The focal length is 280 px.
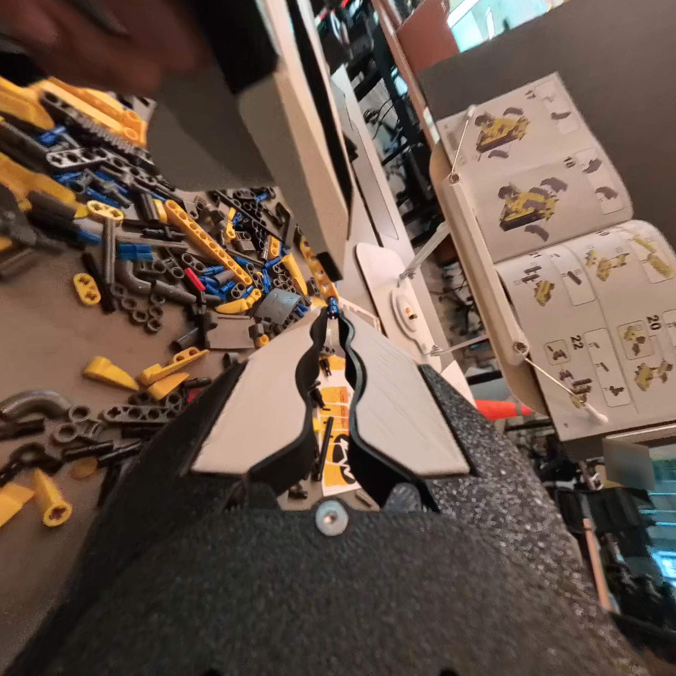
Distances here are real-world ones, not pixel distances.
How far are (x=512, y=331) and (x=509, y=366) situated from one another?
39 mm

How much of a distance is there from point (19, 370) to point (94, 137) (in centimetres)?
13.2

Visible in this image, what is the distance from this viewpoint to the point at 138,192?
16.9cm

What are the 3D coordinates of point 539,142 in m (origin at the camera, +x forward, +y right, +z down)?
(0.295, 0.210, -0.204)

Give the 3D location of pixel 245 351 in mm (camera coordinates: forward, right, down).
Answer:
(198, -64, 10)

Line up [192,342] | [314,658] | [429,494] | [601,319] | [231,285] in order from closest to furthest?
[314,658], [429,494], [192,342], [231,285], [601,319]

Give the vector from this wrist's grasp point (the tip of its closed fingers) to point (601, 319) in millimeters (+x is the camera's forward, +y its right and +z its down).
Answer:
(100, 235, -2)

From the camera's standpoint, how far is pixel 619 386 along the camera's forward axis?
251 mm

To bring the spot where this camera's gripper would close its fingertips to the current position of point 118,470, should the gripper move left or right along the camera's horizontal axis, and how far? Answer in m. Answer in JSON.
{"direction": "left", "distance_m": 0.096}

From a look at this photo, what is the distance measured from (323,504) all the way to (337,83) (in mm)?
747

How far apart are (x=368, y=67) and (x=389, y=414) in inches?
110.66

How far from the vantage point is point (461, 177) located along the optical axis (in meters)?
0.311

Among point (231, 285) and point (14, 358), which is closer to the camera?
point (14, 358)

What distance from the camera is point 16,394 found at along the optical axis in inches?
4.17

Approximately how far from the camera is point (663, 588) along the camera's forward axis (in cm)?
156.3

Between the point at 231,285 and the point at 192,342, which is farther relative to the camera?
the point at 231,285

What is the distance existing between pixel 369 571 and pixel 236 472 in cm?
3.4

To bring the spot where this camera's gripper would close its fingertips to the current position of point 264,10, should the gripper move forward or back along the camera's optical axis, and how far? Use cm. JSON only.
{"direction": "back", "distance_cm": 8.8}

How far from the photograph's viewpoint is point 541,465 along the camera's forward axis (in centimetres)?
421.9

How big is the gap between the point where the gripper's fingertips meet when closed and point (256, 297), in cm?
8.6

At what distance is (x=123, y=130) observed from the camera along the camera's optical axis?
17.2 centimetres

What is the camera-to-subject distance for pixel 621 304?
0.249 meters

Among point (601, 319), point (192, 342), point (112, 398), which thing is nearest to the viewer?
point (112, 398)

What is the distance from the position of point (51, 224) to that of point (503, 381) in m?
2.316

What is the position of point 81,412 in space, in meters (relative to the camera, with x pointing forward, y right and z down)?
(0.120, -0.109, 0.032)

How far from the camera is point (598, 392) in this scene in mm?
255
